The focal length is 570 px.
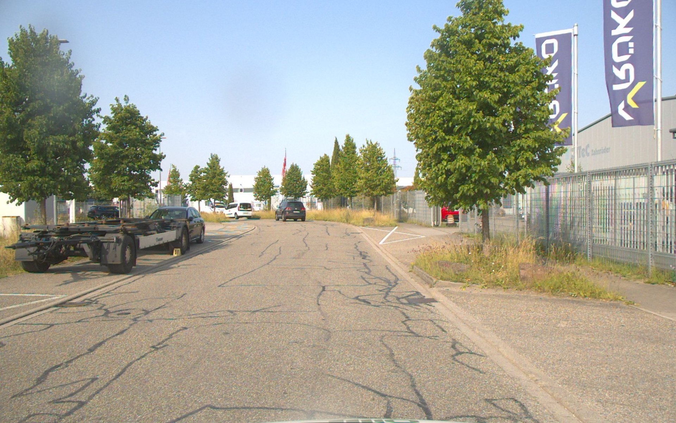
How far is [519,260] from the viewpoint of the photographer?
11310 millimetres

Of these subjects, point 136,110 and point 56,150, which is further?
point 136,110

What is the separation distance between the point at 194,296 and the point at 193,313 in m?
1.75

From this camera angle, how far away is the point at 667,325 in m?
6.89

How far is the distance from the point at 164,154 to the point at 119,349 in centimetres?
1835

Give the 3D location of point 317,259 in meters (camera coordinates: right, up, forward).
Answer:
(-0.74, -1.43, 16.42)

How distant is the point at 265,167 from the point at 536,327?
199ft

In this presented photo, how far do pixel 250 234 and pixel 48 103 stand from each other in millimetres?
16071

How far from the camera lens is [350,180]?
145ft

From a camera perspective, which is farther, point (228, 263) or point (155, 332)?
point (228, 263)

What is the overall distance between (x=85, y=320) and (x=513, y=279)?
23.0 ft

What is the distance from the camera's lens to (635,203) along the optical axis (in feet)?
38.7

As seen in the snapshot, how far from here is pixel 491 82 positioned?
1101cm

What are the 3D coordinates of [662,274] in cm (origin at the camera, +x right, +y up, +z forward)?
(582, -116, 1038)

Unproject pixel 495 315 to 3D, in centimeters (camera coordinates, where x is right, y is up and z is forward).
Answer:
(213, -143, 797)

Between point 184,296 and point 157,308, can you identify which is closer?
point 157,308

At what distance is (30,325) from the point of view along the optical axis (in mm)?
8211

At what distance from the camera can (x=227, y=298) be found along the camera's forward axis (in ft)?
32.7

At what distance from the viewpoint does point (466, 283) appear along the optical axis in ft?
34.0

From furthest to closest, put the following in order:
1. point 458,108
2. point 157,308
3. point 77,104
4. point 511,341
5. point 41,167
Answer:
1. point 77,104
2. point 41,167
3. point 458,108
4. point 157,308
5. point 511,341

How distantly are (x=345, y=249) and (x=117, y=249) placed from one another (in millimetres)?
8645

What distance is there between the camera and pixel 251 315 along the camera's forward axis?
8.17 metres

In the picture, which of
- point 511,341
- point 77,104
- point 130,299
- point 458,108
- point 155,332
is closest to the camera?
point 511,341
